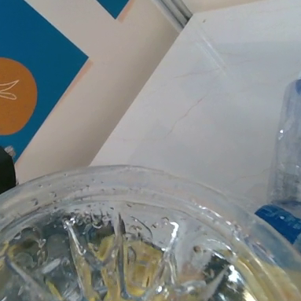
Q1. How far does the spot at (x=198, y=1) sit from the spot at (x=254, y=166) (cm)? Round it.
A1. about 47 cm

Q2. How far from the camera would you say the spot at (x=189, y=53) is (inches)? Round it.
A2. about 26 in

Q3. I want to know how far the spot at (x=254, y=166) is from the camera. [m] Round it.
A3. about 0.42 m

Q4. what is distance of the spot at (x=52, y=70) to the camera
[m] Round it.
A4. about 0.66 m

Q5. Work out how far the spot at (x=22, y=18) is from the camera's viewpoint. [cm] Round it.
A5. about 60 cm

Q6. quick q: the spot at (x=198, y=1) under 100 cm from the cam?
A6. yes

